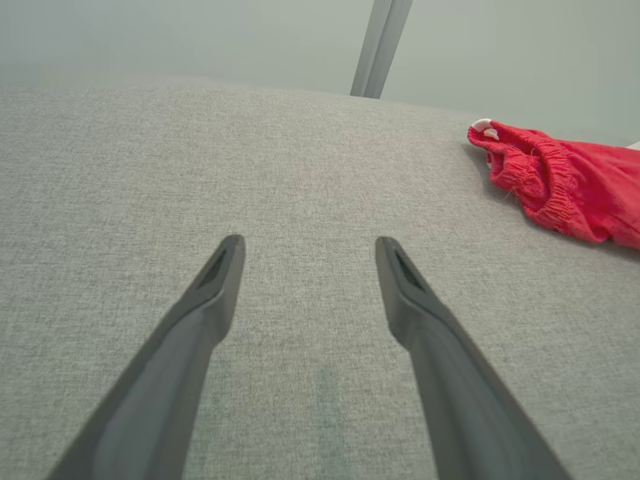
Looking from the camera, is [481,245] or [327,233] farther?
[481,245]

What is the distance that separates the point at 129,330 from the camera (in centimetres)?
14.2

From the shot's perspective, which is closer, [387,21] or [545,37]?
[387,21]

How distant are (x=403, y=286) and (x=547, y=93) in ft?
3.060

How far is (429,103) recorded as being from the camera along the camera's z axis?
74.6 centimetres

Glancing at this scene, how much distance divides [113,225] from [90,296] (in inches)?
1.83

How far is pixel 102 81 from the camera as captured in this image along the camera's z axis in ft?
0.959

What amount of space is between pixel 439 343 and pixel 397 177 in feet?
0.680

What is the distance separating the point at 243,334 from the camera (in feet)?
0.502

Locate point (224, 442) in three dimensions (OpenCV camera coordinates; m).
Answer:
(-0.038, 0.080, 0.126)

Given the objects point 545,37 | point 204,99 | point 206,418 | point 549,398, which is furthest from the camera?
point 545,37

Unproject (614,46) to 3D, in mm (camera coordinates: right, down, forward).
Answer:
(655, -430, 712)

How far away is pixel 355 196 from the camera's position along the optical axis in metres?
0.235

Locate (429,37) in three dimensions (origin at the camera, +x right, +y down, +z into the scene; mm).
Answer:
(221, -409, 645)

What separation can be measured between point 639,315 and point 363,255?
19.0 centimetres

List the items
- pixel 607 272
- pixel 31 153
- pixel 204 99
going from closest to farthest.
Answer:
pixel 31 153, pixel 607 272, pixel 204 99

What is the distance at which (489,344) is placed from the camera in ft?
0.588

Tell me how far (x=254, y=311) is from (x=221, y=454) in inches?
2.41

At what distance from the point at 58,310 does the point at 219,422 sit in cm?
9.0

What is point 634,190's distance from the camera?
0.834ft

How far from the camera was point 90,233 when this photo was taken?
16.8 centimetres

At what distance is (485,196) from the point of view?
270 mm

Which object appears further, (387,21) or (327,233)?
(387,21)
